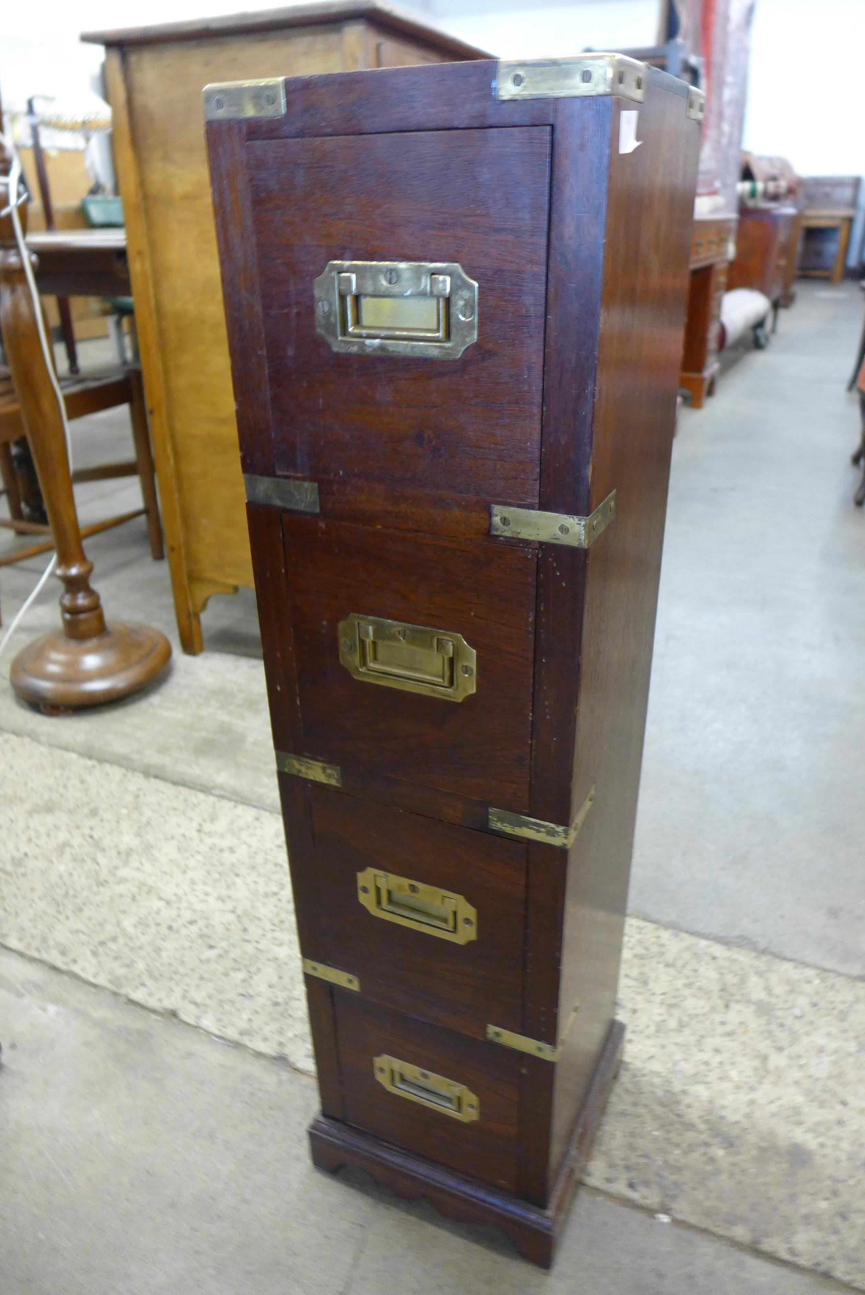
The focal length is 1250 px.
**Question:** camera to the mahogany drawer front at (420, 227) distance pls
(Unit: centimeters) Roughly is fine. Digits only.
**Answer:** 81

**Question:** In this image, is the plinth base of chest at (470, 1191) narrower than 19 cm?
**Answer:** No.

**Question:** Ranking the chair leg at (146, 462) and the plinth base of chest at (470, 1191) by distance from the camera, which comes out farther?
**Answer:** chair leg

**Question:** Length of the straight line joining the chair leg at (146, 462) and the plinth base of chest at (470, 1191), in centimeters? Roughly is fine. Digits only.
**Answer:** 178

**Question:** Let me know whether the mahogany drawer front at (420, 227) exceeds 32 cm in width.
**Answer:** No.

